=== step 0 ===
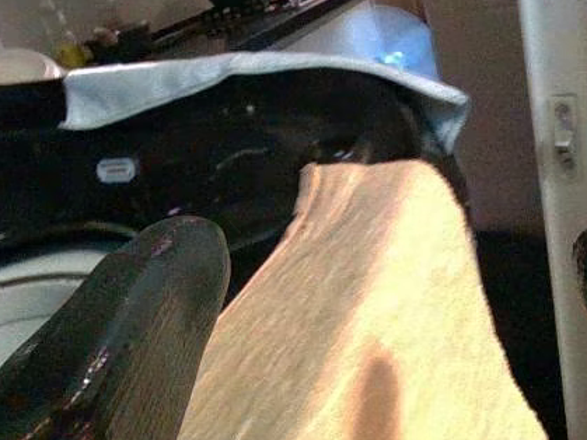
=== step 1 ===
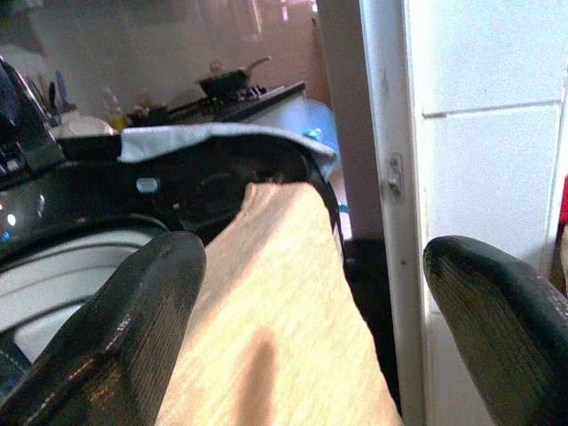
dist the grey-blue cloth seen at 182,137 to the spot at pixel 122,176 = 108 mm
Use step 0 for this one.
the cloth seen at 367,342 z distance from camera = 179 mm
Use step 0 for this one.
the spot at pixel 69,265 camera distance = 466 mm
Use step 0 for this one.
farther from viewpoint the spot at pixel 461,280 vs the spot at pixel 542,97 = the spot at pixel 542,97
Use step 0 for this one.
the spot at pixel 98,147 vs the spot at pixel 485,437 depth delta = 163 mm
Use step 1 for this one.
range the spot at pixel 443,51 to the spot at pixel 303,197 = 203 mm
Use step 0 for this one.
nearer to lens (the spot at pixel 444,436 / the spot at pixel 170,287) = the spot at pixel 170,287
